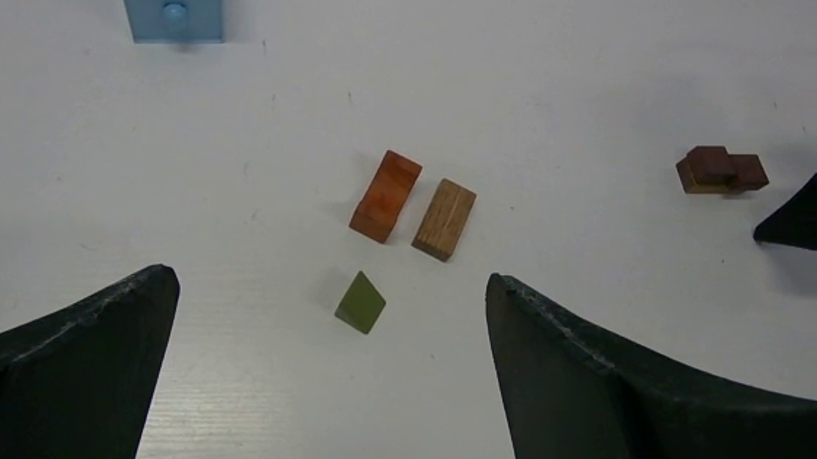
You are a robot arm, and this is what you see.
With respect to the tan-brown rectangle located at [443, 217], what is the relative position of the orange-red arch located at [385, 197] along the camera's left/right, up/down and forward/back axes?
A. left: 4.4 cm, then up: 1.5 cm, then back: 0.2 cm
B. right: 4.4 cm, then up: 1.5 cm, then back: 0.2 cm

A

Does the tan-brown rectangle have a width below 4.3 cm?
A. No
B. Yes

B

